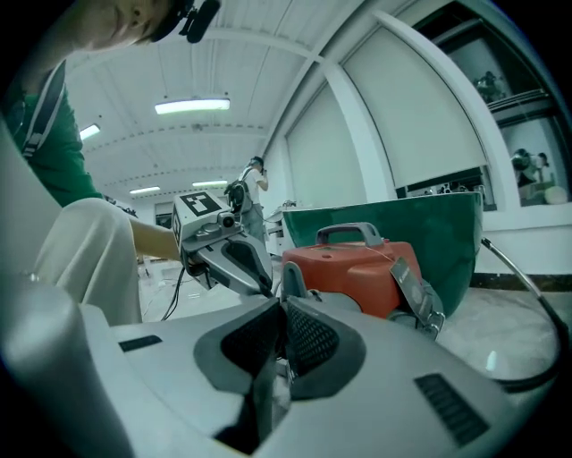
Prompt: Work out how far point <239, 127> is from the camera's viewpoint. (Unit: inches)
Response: The depth is 92.7 in.

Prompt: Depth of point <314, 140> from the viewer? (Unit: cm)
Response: I'd say 181.4 cm.

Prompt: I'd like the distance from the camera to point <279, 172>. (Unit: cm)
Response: Maybe 262.9 cm.

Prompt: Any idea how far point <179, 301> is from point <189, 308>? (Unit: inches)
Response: About 9.5 in, straight-line.

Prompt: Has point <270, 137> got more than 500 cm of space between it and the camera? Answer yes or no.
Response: no

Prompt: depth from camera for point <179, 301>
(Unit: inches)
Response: About 35.8 in from the camera.

